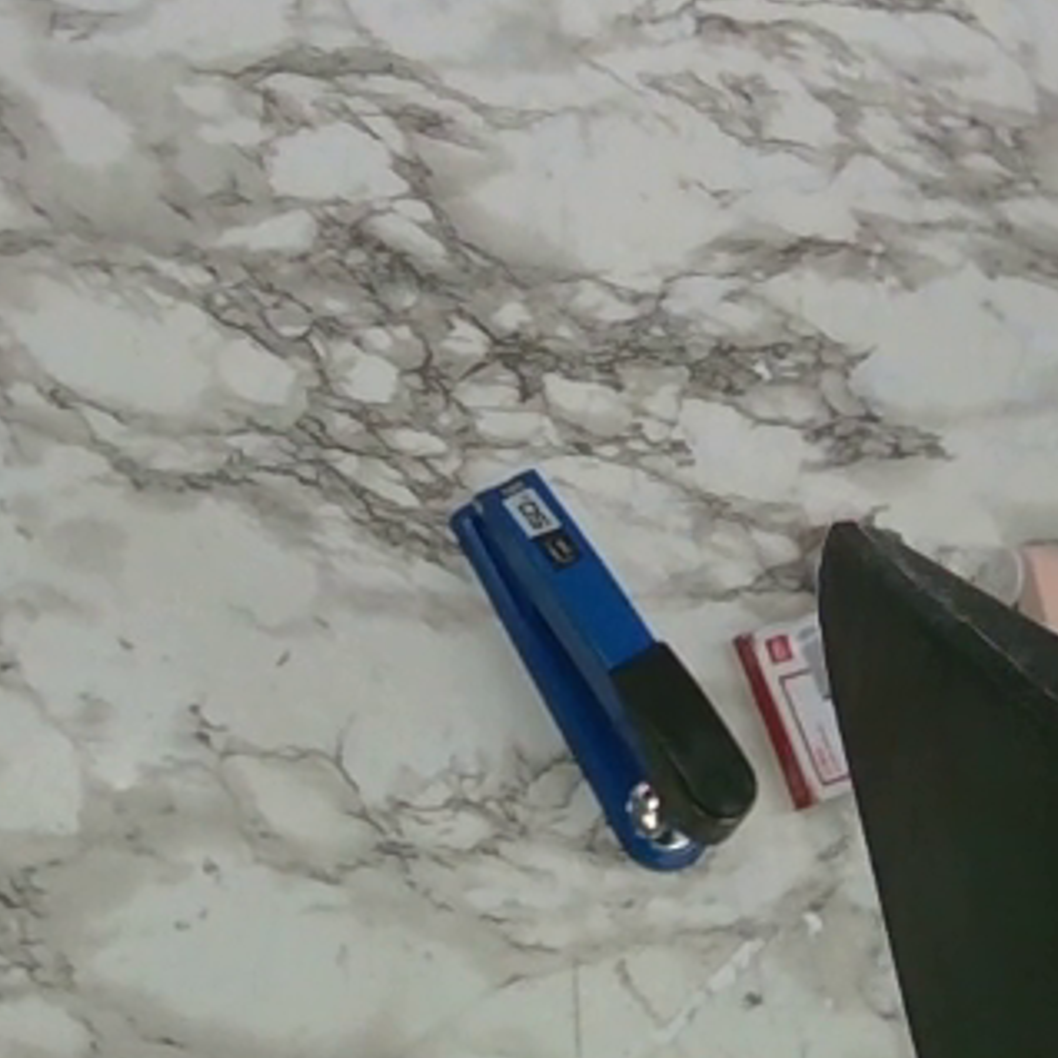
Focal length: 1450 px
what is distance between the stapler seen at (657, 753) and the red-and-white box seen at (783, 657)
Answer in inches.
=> 3.6 in
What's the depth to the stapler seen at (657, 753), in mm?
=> 481 mm
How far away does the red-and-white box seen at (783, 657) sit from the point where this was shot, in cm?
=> 55.0 cm
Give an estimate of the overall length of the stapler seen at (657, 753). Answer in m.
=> 0.143 m
